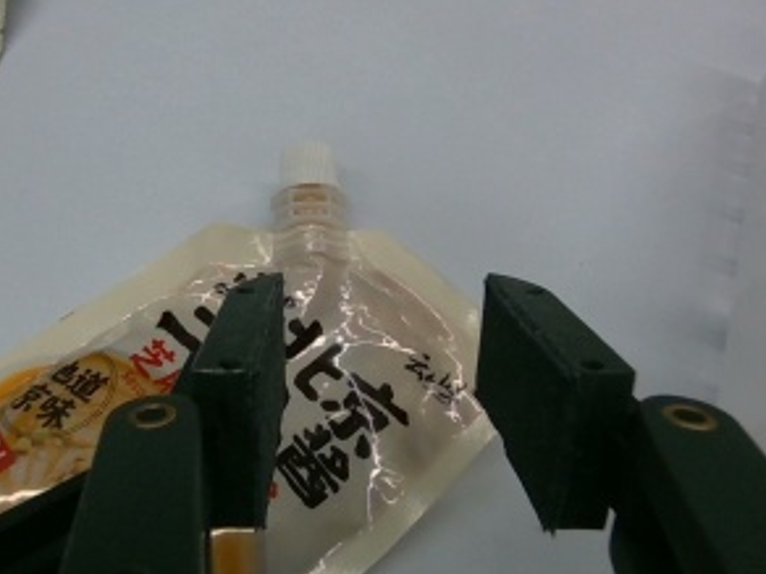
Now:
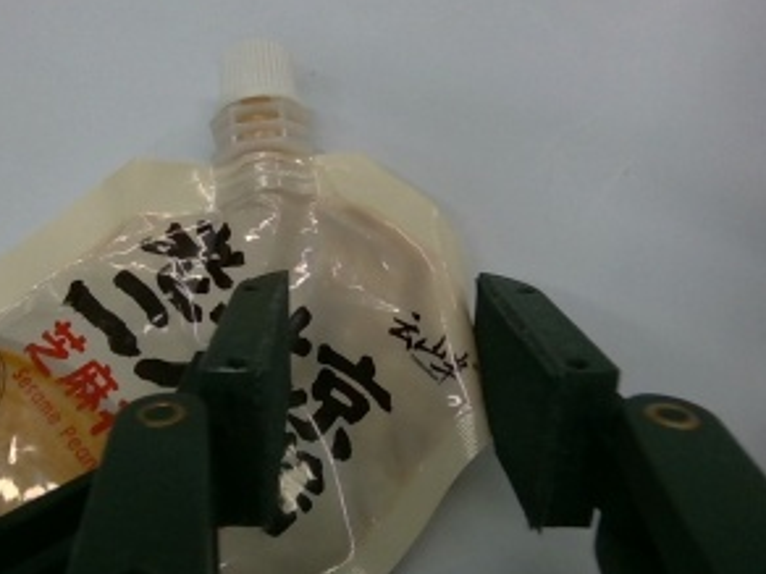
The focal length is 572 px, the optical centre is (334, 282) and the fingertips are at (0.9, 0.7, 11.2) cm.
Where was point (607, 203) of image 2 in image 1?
[566, 285]
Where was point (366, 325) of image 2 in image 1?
[387, 361]
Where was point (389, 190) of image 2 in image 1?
[405, 262]
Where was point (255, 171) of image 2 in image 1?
[305, 238]
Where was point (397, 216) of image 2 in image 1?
[413, 282]
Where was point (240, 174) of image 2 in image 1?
[292, 239]
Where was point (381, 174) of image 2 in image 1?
[400, 249]
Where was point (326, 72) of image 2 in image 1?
[357, 170]
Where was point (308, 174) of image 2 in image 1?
[344, 244]
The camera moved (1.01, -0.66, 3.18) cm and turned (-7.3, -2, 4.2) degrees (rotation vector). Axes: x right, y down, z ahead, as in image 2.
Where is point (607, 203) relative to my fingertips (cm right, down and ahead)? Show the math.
Same point in image 1: (566, 285)
Lens distortion: small
Without the rotation = (566, 285) rotated by (7.3, 2, -4.2) degrees = (589, 193)
Parallax in x = 589 - 607 = -18 px
Pixels from centre = 589 - 334 = 255 px
Depth = (focal length · move right - pixels from centre · move ahead) / parallax = (572 · 1.01 - 255 · 3.18) / (-18) = (577.72 - 810.9) / (-18) = -233.18 / (-18) = 13.0 cm
Right of the camera = (x - centre x) · depth / focal length = (607 - 334) · 13.0 / 572 = 6.2 cm
Down from the camera = (y - centre y) · depth / focal length = (203 - 282) · 13.0 / 572 = -1.8 cm
From the fingertips = (right, down, depth) - fingertips = (6.2, -1.8, 13.0) - (0.9, 0.7, 11.2) = (5.3, -2.5, 1.8) cm
Would the fingertips close on that exact spot? no
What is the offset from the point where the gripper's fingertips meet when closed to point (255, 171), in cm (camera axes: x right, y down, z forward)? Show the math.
Same point in image 1: (305, 238)
Lens distortion: small
Without the rotation = (305, 238) rotated by (7.3, 2, -4.2) degrees = (319, 165)
Parallax in x = 319 - 255 = 64 px
Pixels from centre = 319 - 334 = -15 px
Depth = (focal length · move right - pixels from centre · move ahead) / parallax = (572 · 1.01 - (-15) · 3.18) / 64 = (577.72 - (-47.7)) / 64 = 625.42 / 64 = 9.8 cm
Right of the camera = (x - centre x) · depth / focal length = (255 - 334) · 9.8 / 572 = -1.4 cm
Down from the camera = (y - centre y) · depth / focal length = (171 - 282) · 9.8 / 572 = -1.9 cm
From the fingertips = (right, down, depth) - fingertips = (-1.4, -1.9, 9.8) - (0.9, 0.7, 11.2) = (-2.3, -2.6, -1.4) cm
Would the fingertips close on that exact spot? no
